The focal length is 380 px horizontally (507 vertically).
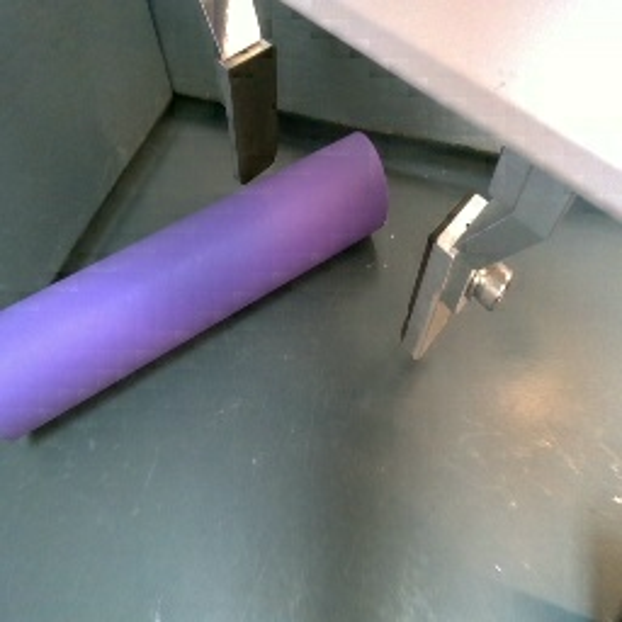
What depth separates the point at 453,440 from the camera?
5.14 inches

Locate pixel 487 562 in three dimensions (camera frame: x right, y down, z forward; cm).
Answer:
(5.5, 5.6, 11.4)

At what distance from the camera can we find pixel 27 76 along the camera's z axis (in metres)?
0.16

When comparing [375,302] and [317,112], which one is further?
[317,112]

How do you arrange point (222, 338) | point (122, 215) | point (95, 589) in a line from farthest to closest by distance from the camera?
point (122, 215)
point (222, 338)
point (95, 589)

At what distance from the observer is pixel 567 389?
137mm

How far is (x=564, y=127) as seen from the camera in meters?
0.06

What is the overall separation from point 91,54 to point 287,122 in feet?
0.32

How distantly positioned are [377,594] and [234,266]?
0.09 metres

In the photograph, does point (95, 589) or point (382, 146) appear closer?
point (95, 589)

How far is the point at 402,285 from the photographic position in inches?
6.31

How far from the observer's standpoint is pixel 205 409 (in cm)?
13.9

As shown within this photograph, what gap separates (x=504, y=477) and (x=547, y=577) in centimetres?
2.3

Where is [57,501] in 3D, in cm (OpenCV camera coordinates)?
(-8.2, 4.7, 12.6)

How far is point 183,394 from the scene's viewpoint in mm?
141

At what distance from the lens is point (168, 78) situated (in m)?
0.21

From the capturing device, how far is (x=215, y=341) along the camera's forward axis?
0.15 meters

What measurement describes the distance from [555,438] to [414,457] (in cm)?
4.9

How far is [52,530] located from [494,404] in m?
0.15

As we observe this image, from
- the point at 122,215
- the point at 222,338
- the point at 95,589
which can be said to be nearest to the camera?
the point at 95,589

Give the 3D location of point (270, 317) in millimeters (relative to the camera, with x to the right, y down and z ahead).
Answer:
(-13, 1, 155)

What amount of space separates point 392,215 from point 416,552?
0.359 ft

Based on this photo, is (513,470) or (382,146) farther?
(382,146)
